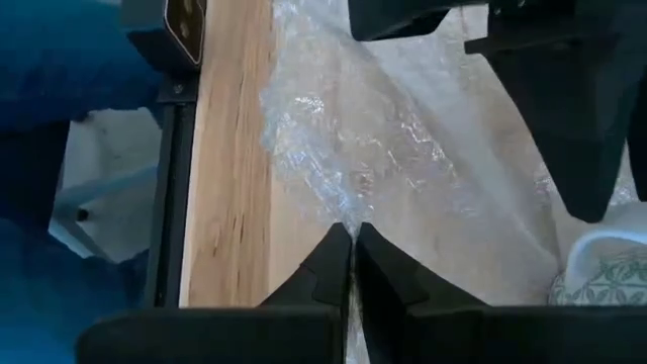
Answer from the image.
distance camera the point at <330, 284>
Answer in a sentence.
The camera is 6.5 centimetres from the point at <330, 284>.
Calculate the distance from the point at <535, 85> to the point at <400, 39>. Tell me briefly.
~13.6 centimetres
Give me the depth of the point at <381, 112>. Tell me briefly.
Looks like 21.6 centimetres.
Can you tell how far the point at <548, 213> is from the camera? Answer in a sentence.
I'd estimate 20.0 centimetres.
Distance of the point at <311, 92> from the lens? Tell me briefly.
Roughly 21.9 centimetres.
